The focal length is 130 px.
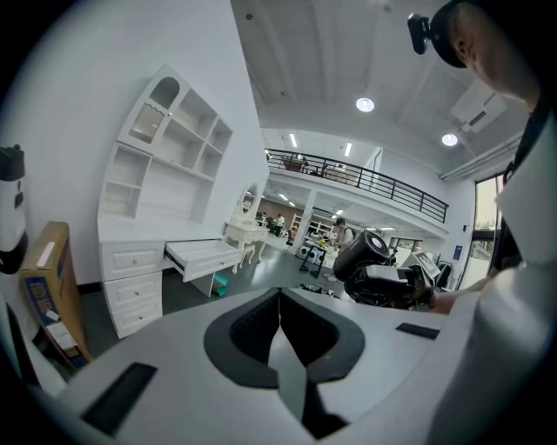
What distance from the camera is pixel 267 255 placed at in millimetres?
3584

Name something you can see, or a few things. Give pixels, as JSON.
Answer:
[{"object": "drawer", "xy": [205, 255]}]

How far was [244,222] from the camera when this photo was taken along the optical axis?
7.845ft

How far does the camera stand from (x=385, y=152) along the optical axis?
12.887 feet

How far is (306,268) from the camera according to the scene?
333.9 cm

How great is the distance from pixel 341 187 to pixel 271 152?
3233 mm

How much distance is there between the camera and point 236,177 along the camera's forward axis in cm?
197.9

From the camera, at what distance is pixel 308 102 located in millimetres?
4052

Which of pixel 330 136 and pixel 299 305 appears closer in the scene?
pixel 299 305

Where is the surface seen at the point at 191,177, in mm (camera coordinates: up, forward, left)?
(507, 1273, 953)

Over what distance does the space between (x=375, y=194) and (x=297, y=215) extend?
142.00 inches

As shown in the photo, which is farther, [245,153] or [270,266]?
[270,266]

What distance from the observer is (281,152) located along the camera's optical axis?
494.6 cm

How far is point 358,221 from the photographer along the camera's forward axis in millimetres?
6123

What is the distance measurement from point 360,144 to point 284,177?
3.82m

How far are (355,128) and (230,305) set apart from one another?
5750 millimetres

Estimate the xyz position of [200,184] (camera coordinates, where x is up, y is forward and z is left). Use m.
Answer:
(0.452, 1.385, 0.902)
